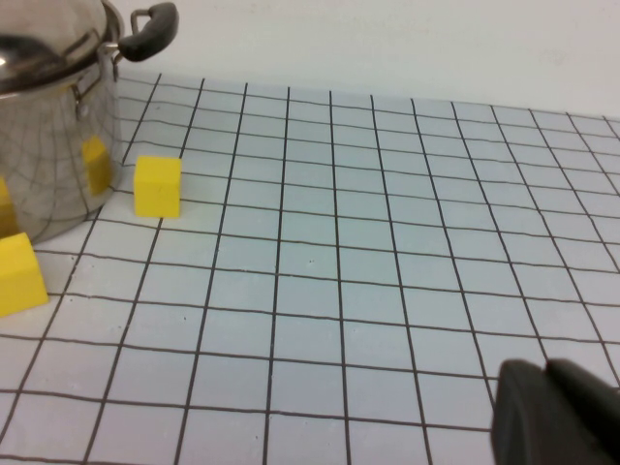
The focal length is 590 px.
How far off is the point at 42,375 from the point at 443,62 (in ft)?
1.906

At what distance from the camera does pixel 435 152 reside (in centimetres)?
66.5

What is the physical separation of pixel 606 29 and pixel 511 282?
0.401m

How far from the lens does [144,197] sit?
0.496 m

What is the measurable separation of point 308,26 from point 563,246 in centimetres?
38.2

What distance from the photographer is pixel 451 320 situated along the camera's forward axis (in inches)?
18.28

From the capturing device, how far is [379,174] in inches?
24.17

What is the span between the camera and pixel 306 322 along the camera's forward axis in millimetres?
440

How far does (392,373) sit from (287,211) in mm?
193

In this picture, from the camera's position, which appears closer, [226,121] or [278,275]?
[278,275]

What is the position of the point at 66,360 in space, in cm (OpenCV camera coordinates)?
(-15.7, 7.5, 38.6)

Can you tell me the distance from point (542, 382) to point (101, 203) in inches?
18.08

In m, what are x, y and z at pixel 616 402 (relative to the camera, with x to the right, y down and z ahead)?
(0.049, 0.025, 0.095)

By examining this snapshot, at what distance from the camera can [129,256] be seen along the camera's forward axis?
0.468 metres

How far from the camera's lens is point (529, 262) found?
535 mm

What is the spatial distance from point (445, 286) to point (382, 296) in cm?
5.9

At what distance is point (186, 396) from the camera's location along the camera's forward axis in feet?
1.240

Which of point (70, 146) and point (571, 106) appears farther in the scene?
point (571, 106)

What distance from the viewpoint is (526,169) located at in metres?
0.664

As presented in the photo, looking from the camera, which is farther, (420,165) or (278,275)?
(420,165)

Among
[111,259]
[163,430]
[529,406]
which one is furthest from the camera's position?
[111,259]

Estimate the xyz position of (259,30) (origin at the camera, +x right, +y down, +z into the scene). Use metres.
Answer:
(-0.058, -0.256, 0.703)

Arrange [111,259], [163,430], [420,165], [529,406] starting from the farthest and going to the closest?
1. [420,165]
2. [111,259]
3. [163,430]
4. [529,406]
